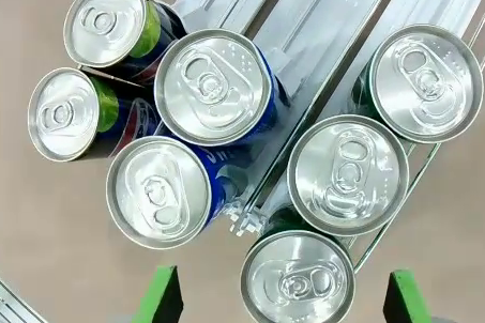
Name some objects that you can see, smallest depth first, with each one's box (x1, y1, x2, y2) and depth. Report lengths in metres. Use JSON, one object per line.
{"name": "green soda can", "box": [347, 25, 484, 143], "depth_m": 0.154}
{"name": "blue soda can", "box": [154, 29, 288, 147], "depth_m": 0.161}
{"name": "blue soda can", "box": [106, 135, 252, 249], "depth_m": 0.166}
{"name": "green soda can", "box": [28, 67, 161, 162], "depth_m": 0.185}

